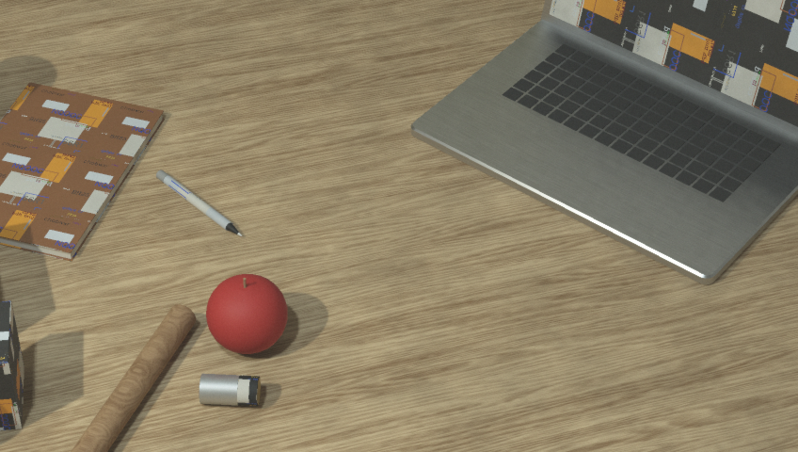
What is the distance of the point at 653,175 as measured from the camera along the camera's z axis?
1774 millimetres

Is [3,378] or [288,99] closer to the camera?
[3,378]

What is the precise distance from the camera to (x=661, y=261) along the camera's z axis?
66.76 inches

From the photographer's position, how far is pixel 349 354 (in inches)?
63.43

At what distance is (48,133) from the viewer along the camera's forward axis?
1.82 m

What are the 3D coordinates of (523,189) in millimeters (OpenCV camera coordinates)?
(122, -35, 1766)

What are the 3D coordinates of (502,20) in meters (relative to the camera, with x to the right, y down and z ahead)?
(0.114, -0.225, 1.982)

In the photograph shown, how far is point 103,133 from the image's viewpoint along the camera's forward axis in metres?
1.82

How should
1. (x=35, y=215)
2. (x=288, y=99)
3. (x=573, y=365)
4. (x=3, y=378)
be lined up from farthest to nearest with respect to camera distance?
(x=288, y=99) → (x=35, y=215) → (x=573, y=365) → (x=3, y=378)

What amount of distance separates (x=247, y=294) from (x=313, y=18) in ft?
1.64

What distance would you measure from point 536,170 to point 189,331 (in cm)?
38.6

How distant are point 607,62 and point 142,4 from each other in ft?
1.69

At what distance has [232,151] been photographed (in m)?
1.81

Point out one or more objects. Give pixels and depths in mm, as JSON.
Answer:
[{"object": "pen", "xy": [197, 201], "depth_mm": 1746}, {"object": "book", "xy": [65, 165], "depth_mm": 1780}]

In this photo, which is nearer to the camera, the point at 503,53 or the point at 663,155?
the point at 663,155

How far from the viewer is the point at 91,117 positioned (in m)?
1.83

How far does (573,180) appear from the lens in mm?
1768

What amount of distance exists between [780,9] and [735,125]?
4.94 inches
